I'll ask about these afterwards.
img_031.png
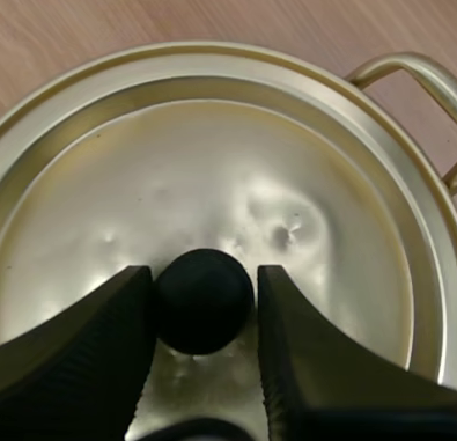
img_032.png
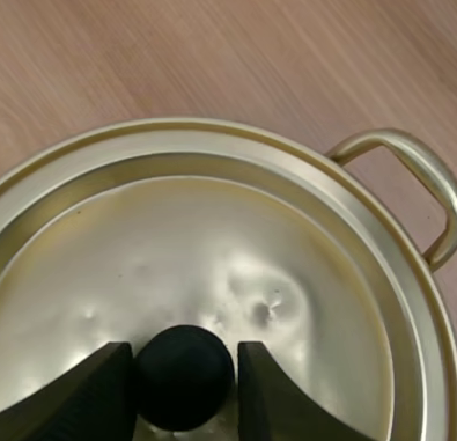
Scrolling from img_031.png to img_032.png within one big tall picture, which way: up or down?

Up

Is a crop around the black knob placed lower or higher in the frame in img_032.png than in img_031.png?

Lower

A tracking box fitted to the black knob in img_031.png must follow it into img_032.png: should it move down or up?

Down

